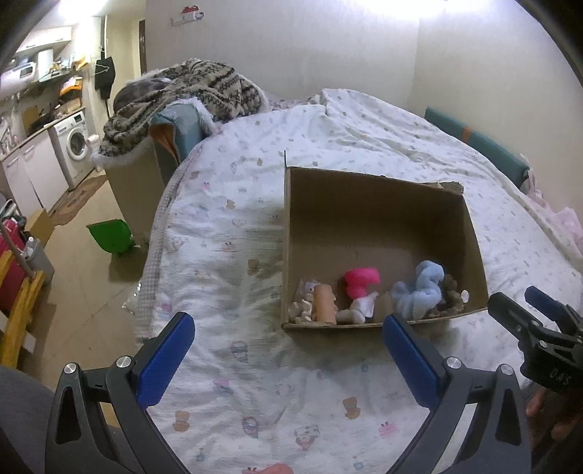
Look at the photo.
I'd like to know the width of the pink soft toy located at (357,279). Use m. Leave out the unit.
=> 0.046
